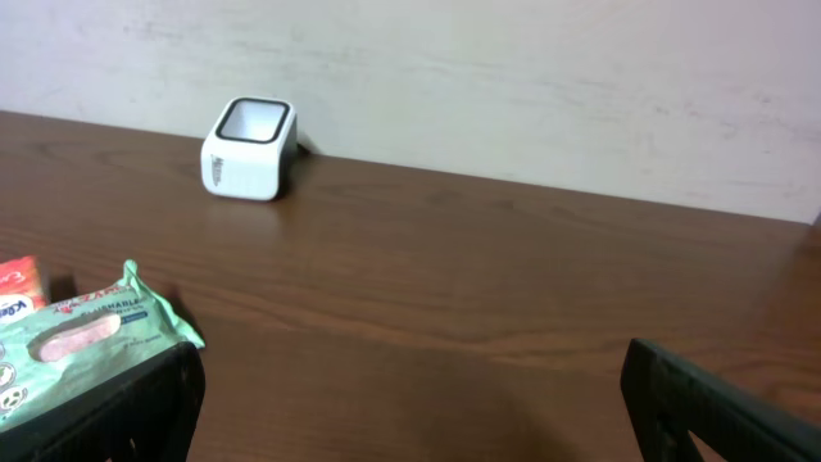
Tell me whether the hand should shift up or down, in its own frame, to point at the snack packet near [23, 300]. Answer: Shift down.
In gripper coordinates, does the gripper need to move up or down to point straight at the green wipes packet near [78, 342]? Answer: Move the gripper down.
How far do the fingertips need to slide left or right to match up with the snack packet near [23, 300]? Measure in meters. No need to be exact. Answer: For the snack packet near [23, 300]: 0.25 m left.
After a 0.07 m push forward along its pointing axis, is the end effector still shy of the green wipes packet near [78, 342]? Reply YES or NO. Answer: YES
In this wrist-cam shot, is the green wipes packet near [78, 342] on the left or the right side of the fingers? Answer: Pretty sure it's left.
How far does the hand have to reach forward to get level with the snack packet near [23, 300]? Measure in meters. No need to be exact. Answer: About 0.15 m.
